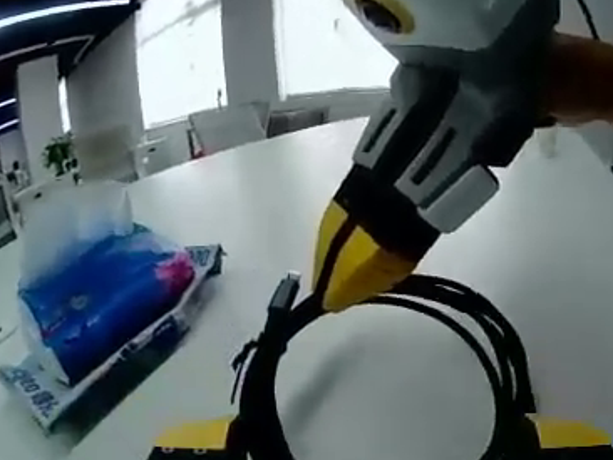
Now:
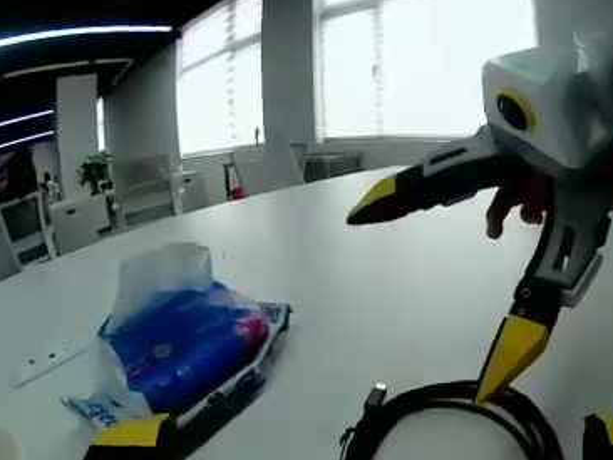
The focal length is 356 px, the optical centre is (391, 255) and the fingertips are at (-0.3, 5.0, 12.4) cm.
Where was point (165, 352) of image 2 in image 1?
[82, 304]
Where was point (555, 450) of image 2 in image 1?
[527, 400]
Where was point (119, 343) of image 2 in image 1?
[34, 299]
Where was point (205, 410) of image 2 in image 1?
[118, 364]
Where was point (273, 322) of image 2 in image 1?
[201, 264]
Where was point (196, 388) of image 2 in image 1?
[110, 340]
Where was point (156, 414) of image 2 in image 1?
[66, 370]
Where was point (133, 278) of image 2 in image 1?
[48, 228]
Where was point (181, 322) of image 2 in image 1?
[101, 270]
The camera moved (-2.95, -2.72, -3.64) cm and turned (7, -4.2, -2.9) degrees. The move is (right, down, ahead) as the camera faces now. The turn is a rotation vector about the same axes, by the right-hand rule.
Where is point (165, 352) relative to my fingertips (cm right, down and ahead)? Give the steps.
Same point in image 1: (82, 304)
Lens distortion: too large to triangulate
Depth by eye ≈ 20.5 cm
Right of the camera ≈ -15.8 cm
Down from the camera ≈ 6.8 cm
Offset = (right, down, depth) - fingertips = (-15.8, 6.8, 20.5) - (-0.3, 5.0, 12.4) = (-15.5, 1.8, 8.1) cm
Would the fingertips close on that exact spot? no
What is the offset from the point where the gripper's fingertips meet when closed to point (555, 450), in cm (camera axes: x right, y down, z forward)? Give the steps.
Same point in image 1: (527, 400)
Lens distortion: too large to triangulate
Depth by eye ≈ 17.6 cm
Right of the camera ≈ 9.9 cm
Down from the camera ≈ 11.9 cm
Offset = (right, down, depth) - fingertips = (9.9, 11.9, 17.6) - (-0.3, 5.0, 12.4) = (10.2, 6.9, 5.2) cm
Would the fingertips close on that exact spot? no
